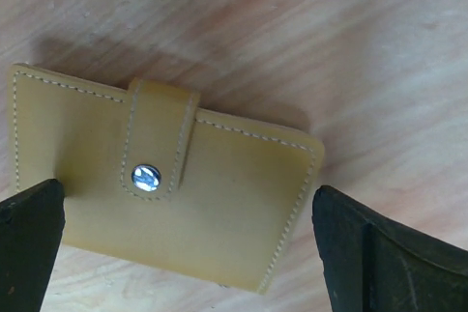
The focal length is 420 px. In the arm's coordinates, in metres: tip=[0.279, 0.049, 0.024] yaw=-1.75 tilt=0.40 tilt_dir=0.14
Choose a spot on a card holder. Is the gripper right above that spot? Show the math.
Card holder: pixel (165, 189)
Going straight down, the gripper lands at: (187, 188)
Offset right in the image ≈ -0.006 m
Offset up in the image ≈ 0.002 m
Image right, in the arm's axes = (cos(yaw), sin(yaw)) = (cos(-1.75), sin(-1.75)) = (-0.178, -0.984)
Image up, in the arm's axes = (-sin(yaw), cos(yaw)) = (0.984, -0.178)
Move = offset right · image right + offset up · image up = -0.006 · (-0.178, -0.984) + 0.002 · (0.984, -0.178) = (0.003, 0.006) m
Goal = tip + move = (0.279, 0.049) + (0.003, 0.006) = (0.282, 0.055) m
Length of the move = √(0.003² + 0.006²) = 0.007 m
Lined up (within 0.02 m)? 0.007 < 0.02, so yes
